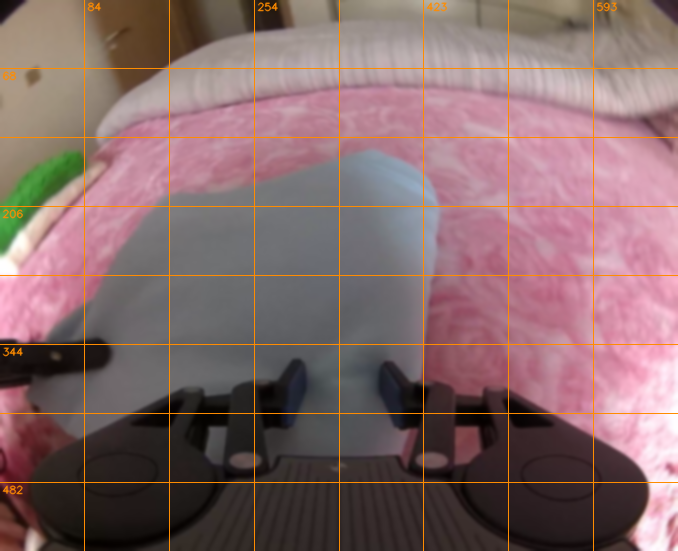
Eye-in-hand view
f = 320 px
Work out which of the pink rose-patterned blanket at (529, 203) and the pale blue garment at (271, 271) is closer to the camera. pale blue garment
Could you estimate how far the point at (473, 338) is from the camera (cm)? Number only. 18.8
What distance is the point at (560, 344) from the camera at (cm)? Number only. 17.2
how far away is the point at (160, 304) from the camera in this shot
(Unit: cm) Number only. 17.2
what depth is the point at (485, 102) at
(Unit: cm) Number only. 46.2
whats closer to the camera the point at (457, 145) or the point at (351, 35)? point at (457, 145)
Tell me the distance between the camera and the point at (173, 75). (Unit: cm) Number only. 60.4
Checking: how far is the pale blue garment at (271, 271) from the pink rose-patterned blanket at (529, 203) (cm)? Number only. 27.1
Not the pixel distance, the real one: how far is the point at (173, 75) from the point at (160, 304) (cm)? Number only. 79.7
